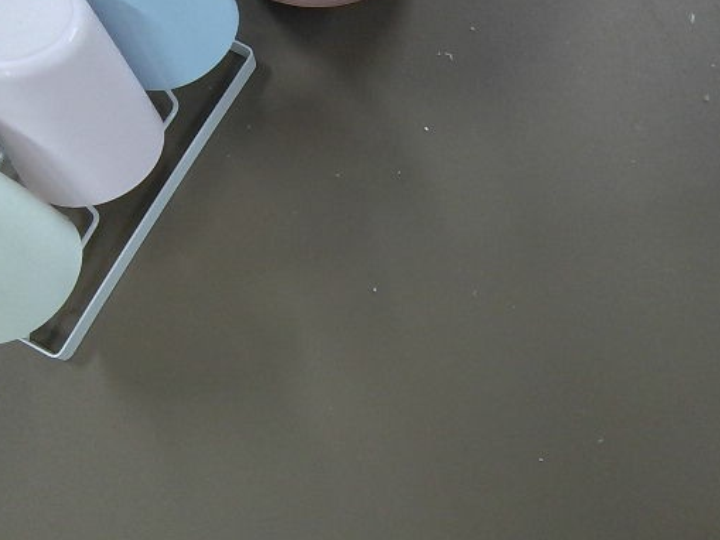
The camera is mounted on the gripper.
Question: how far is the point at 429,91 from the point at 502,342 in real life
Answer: 16.9 cm.

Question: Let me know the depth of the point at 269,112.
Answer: 42.6 cm.

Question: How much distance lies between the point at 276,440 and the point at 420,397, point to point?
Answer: 8.6 cm.

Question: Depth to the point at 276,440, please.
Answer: 37.5 cm.

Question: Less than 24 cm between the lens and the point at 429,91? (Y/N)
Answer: N.

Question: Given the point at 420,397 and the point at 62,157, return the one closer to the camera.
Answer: The point at 62,157.

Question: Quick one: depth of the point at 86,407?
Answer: 38.1 cm.

